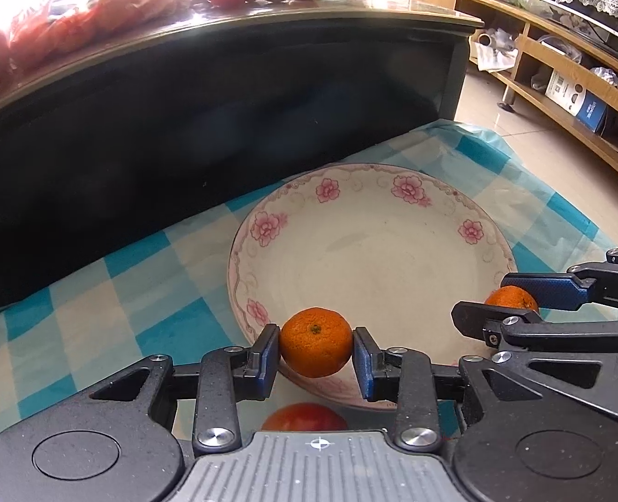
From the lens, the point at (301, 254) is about 0.229 meters away.
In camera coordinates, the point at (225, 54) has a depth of 0.196 meters.
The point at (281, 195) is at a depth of 0.235 meters.
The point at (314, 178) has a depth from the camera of 0.245 meters.
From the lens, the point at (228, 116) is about 0.230 meters away.
